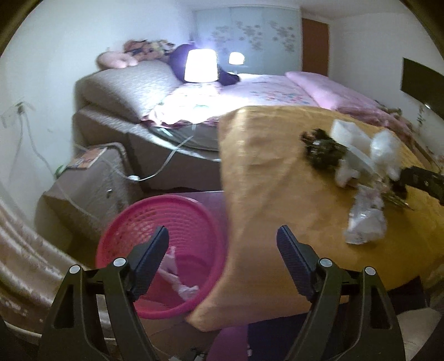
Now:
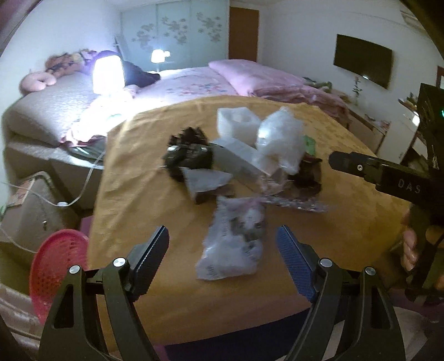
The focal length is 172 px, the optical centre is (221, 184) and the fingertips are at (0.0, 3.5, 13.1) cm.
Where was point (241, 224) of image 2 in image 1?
[373, 205]
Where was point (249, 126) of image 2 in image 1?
[362, 138]
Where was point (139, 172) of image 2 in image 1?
[278, 155]
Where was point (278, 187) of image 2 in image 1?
[386, 188]
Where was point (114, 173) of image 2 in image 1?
[253, 151]
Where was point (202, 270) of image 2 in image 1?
[354, 236]
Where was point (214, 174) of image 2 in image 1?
[349, 169]
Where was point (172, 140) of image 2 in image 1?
[303, 136]
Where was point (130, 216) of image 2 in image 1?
[284, 189]
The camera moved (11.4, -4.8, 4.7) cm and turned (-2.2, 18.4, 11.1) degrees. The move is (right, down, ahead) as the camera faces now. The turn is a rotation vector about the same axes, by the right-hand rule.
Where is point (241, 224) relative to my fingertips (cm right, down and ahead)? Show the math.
In image 1: (373, 205)
Lens distortion: too large to triangulate
Depth ≈ 14.8 cm
Right of the camera = (x - centre x) · depth / focal length = (241 - 221) · 14.8 / 172 = 1.7 cm
Down from the camera = (y - centre y) · depth / focal length = (224 - 184) · 14.8 / 172 = 3.4 cm
Offset = (right, down, depth) - fingertips = (1.7, 3.4, 14.8) - (0.0, 3.5, 13.1) = (1.7, -0.1, 1.7) cm
Would closing now pinch that exact spot? no
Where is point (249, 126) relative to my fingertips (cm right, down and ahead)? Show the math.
In image 1: (362, 138)
Lens distortion: too large to triangulate
Depth ≈ 25.3 cm
Right of the camera ≈ 4.2 cm
Down from the camera ≈ -9.0 cm
Offset = (right, down, depth) - fingertips = (4.2, -9.0, 25.3) - (0.0, 3.5, 13.1) = (4.2, -12.5, 12.2) cm
Would closing now pinch that exact spot? no
